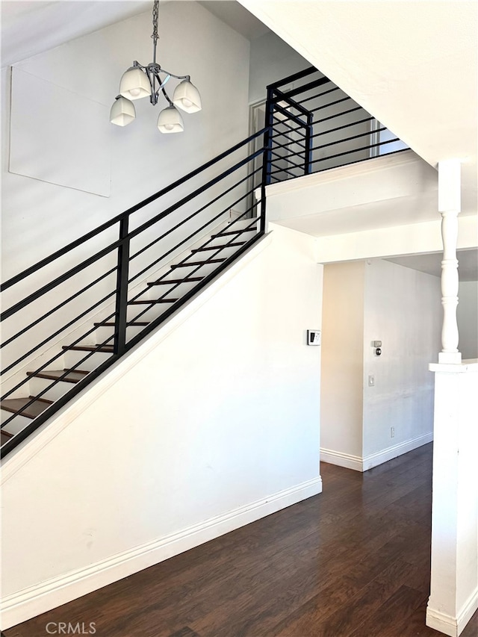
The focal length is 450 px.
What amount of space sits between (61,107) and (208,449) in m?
3.16

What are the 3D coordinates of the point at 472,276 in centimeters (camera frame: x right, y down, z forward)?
(343, -62, 657)

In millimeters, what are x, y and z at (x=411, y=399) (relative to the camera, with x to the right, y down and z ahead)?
(2389, 1119, 6203)

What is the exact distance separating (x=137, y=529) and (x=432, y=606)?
1765 millimetres

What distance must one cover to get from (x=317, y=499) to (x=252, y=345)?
171cm

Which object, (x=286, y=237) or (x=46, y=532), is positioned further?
(x=286, y=237)

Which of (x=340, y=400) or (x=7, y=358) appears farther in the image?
(x=340, y=400)

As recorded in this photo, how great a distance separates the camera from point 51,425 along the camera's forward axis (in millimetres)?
2430

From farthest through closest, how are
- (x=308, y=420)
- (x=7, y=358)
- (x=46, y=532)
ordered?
1. (x=308, y=420)
2. (x=7, y=358)
3. (x=46, y=532)

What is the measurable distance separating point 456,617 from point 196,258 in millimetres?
3508

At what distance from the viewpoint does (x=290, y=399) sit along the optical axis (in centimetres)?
412

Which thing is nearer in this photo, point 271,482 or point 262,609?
point 262,609

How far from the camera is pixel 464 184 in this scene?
2873 mm

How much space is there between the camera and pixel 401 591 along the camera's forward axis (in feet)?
8.91

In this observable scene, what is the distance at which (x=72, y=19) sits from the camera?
109 inches

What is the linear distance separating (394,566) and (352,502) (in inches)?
45.7

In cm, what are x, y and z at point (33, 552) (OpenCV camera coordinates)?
(-109, 124, 237)

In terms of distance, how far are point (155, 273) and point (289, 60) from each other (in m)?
3.57

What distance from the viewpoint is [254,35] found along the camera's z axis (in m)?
6.07

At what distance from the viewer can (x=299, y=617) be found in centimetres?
243

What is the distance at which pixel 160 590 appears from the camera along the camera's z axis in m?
2.63

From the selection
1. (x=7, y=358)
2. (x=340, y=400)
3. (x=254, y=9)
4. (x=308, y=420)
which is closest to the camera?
(x=254, y=9)

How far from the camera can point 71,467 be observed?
2533 millimetres
